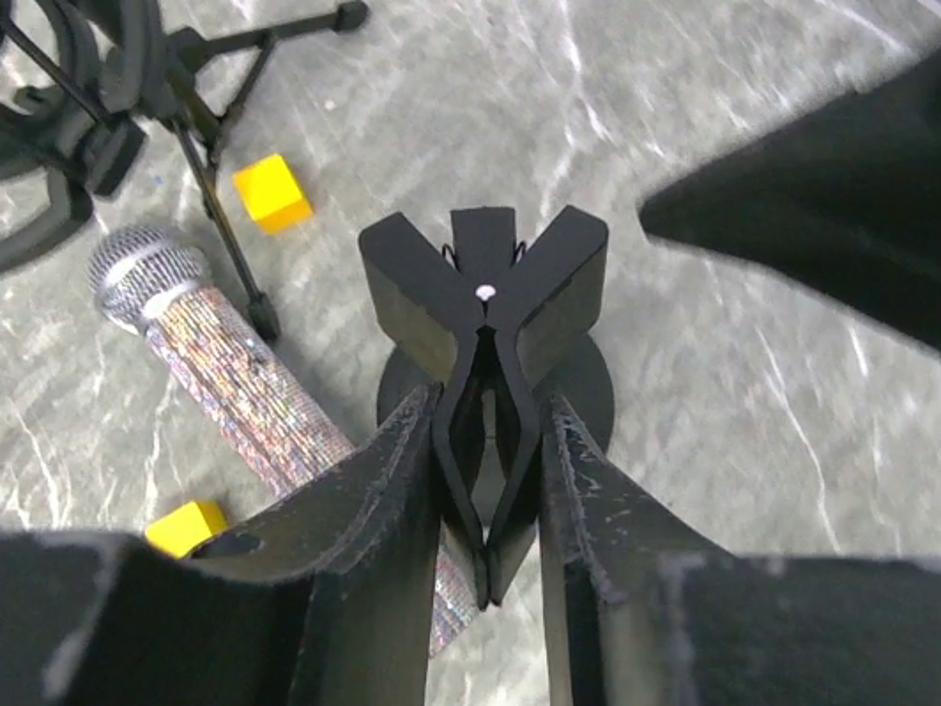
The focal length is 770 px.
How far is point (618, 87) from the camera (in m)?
0.404
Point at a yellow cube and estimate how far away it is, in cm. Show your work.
Location: (276, 204)
Opposite edges: (255, 165), (287, 226)
Size in pixels = sqrt((287 - 255)**2 + (226 - 165)**2) = 69 px
True size ~ 3.2 cm
Depth = focal length * true size / size in pixels = 770 * 3.2 / 69 = 35.7 cm
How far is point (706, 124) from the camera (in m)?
0.401
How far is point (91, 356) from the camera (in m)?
0.364
